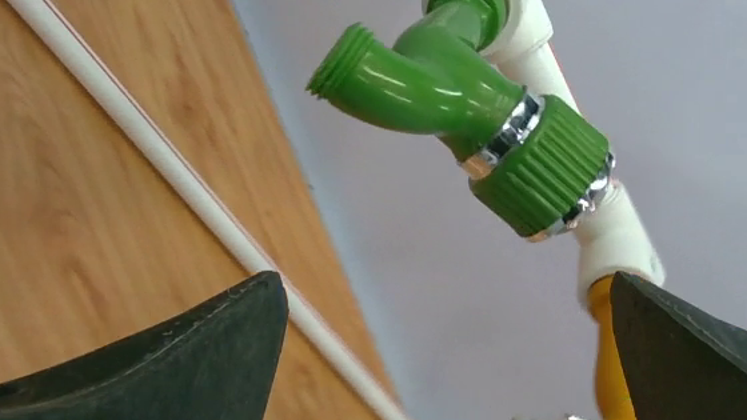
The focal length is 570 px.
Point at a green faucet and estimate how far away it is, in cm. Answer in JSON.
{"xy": [418, 88], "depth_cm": 13.8}
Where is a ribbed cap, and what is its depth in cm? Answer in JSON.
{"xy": [531, 191], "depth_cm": 15.4}
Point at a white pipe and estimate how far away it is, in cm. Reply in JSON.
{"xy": [71, 48], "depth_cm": 47.4}
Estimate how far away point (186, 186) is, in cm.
53.7
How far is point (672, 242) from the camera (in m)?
0.662
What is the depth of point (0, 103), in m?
0.428
